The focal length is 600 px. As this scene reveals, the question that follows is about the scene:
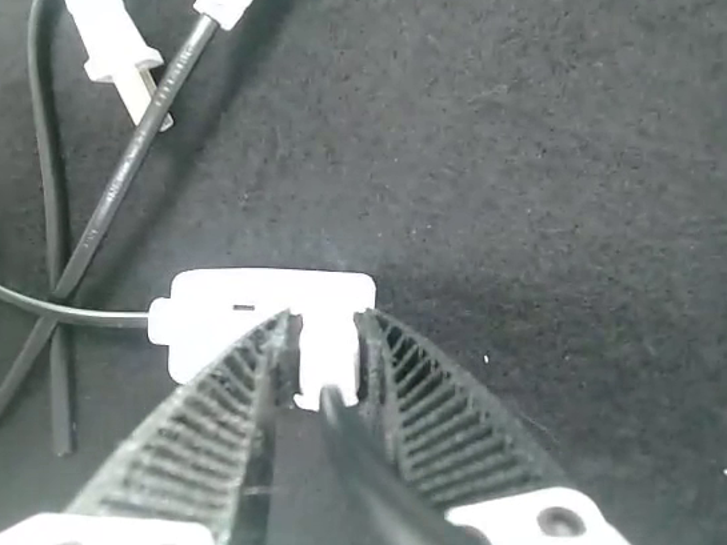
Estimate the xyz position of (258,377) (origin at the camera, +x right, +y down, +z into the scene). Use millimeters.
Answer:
(-18, 18, 107)

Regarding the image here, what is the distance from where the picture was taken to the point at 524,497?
82mm

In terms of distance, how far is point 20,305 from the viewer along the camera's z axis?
0.560ft

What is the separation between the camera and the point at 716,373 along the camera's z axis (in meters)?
0.15

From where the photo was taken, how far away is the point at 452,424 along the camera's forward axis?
9.5 cm

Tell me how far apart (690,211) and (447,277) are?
0.202 feet

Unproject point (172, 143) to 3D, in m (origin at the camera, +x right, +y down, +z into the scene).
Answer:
(-0.051, -0.035, 0.162)

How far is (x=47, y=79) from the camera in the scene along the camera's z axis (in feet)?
0.54

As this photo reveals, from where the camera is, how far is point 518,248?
154 millimetres

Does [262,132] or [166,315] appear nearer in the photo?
[166,315]

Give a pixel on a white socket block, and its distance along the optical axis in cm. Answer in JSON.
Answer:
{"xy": [214, 324], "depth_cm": 13.4}

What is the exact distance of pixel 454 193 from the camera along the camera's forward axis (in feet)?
0.51

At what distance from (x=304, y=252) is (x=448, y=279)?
0.04m

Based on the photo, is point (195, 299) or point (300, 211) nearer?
point (195, 299)

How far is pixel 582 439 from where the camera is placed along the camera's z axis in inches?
6.17

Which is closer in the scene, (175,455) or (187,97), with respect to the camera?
(175,455)

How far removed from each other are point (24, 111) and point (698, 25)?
0.575ft

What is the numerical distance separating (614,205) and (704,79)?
3.7 centimetres
